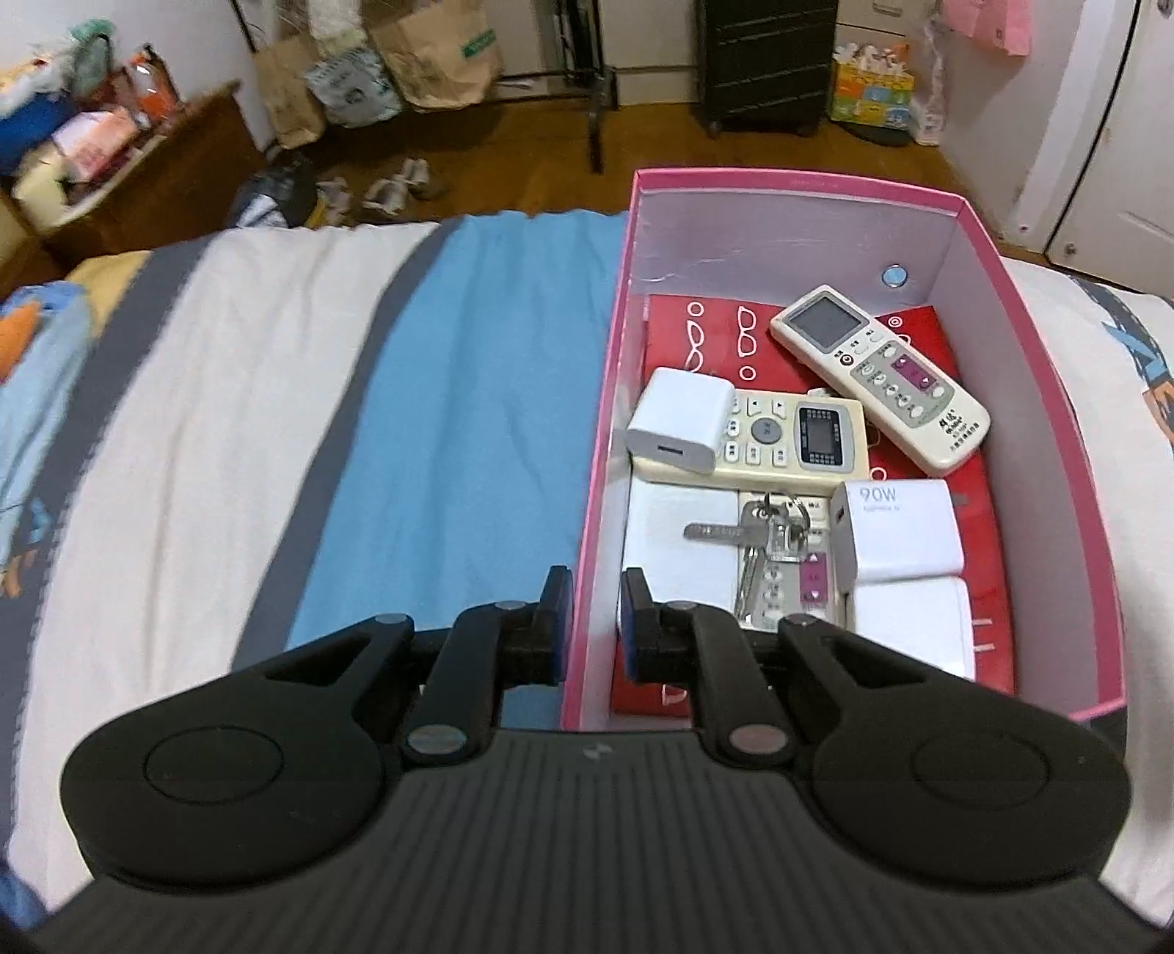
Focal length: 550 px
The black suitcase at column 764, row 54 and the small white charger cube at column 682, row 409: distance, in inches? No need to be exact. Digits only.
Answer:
53
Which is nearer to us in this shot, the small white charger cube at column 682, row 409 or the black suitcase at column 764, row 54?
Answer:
small white charger cube
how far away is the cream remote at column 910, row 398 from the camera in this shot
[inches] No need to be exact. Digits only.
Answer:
10
